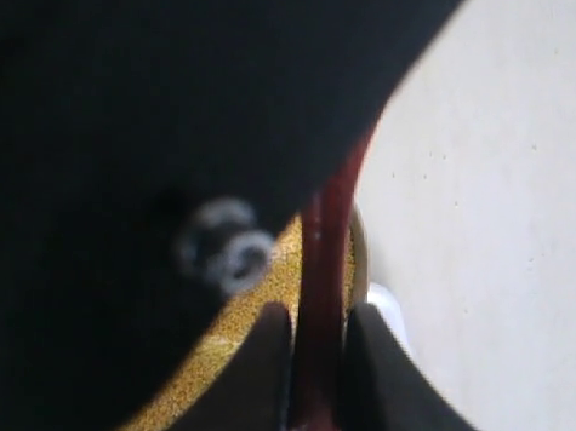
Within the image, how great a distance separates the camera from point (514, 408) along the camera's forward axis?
1.459 feet

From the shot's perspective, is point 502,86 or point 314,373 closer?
point 314,373

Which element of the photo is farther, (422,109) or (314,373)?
(422,109)

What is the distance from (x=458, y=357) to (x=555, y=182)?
136mm

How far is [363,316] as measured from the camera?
0.110m

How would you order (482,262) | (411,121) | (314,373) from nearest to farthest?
(314,373)
(411,121)
(482,262)

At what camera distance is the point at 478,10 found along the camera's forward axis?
1.080 feet

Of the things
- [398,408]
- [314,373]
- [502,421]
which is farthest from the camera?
[502,421]

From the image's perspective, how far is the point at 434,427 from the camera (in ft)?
0.249

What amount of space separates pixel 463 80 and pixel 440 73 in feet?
0.058

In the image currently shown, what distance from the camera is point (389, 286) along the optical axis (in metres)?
0.359

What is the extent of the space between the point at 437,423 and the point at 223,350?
19.0cm

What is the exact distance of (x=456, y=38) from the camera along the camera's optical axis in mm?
328

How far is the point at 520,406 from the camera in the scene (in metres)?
0.446

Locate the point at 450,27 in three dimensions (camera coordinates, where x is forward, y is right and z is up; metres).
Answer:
(0.325, 0.090, 0.105)

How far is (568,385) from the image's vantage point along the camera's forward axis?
0.464m

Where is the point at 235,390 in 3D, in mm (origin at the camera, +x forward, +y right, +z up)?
(85, -7, -24)

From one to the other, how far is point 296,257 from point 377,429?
0.173 metres

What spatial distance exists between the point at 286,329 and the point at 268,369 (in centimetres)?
1.4

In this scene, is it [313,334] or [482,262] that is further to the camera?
[482,262]

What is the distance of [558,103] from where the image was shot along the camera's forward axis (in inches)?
14.78

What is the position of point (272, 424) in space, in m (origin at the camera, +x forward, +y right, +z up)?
(0.077, -0.002, -0.026)

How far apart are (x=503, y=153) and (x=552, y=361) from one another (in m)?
0.180
